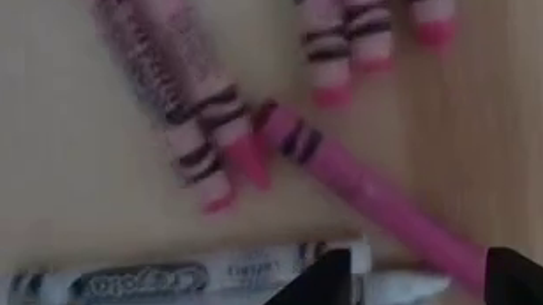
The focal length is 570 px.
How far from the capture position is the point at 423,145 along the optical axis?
12.5cm

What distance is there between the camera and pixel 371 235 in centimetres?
13.0

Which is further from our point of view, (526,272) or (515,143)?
(515,143)

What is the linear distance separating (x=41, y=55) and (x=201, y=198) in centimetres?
4.3

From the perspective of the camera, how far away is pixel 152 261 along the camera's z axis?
135 millimetres

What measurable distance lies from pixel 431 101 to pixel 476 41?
0.02 metres

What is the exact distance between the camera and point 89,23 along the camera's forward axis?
0.408ft

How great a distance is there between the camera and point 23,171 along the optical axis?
132 millimetres

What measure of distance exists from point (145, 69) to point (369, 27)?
46 millimetres

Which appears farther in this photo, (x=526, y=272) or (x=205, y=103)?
(x=205, y=103)

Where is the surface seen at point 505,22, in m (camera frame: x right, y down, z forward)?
(0.051, -0.028, 0.118)

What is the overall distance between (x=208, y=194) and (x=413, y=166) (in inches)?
1.78

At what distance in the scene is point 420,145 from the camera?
12.5 cm

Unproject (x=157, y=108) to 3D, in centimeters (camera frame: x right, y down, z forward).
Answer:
(-2.2, -0.9, 12.2)

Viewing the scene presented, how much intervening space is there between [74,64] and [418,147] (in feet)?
0.24

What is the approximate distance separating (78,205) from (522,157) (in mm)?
99

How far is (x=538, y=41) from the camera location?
0.12 m

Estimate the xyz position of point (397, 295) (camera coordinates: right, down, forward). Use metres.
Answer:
(0.029, 0.033, 0.130)

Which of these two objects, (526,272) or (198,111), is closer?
(526,272)

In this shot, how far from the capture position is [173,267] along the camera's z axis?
13.2 centimetres

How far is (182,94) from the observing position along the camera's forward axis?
0.399 feet
